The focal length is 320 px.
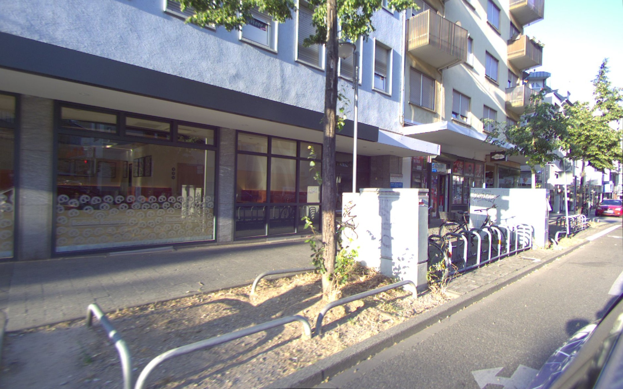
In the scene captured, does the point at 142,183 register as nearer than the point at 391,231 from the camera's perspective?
No

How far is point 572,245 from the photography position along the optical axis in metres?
9.37

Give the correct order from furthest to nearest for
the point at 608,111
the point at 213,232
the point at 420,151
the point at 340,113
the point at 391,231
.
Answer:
the point at 608,111 > the point at 420,151 > the point at 213,232 > the point at 391,231 > the point at 340,113

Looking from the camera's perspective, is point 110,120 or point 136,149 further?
point 136,149

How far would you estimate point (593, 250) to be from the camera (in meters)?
8.89

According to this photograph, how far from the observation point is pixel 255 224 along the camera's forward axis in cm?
852

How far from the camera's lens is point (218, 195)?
25.4 feet

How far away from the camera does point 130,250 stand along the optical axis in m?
6.51

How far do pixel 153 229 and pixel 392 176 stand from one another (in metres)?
8.73

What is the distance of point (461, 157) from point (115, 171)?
1719 cm

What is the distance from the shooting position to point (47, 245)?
18.5 ft

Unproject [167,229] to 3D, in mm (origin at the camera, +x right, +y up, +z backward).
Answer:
(-3081, -816, -7106)

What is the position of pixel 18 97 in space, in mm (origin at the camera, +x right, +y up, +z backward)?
(-4755, 1478, -5312)

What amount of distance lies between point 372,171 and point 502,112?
1260 cm

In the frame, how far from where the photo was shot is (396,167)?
12.7m

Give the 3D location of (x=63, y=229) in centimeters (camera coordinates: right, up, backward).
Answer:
(-443, -68, -585)

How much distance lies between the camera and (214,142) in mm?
7704

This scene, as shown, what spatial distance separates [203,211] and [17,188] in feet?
10.9

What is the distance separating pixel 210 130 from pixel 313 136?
2.78 metres

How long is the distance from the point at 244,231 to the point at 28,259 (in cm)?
422

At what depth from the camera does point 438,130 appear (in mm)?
12499

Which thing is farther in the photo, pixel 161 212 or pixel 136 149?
pixel 136 149

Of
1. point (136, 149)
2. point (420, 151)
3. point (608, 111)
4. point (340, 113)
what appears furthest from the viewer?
point (608, 111)
